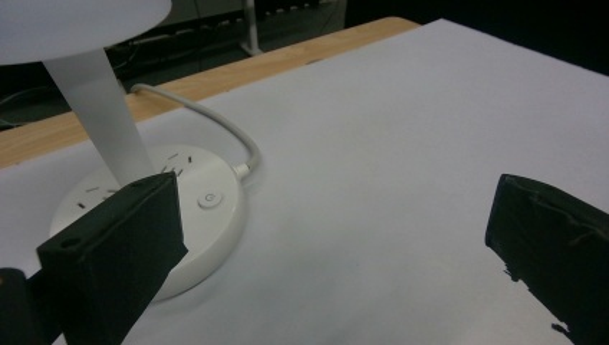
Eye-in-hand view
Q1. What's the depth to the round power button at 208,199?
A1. 20.3 cm or so.

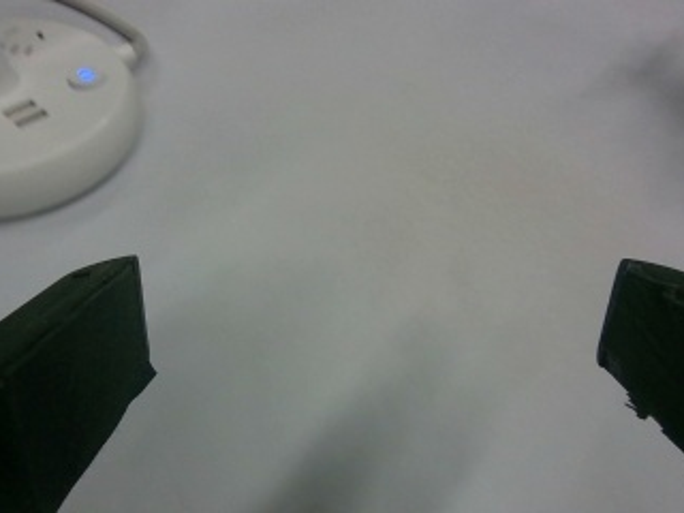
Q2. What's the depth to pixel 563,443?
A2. 17.7 cm or so.

